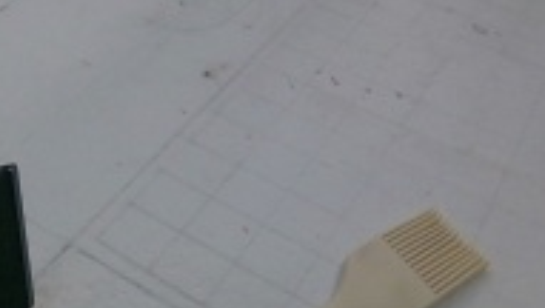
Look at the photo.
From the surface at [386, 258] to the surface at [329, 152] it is 0.058 metres.
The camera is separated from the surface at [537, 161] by 0.265 metres.
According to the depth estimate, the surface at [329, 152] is 0.260 metres from the camera.
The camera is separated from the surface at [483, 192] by 0.251 metres.
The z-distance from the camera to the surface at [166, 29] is 0.309 metres.
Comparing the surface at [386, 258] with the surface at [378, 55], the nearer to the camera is the surface at [386, 258].
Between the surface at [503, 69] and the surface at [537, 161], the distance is 0.061 metres.
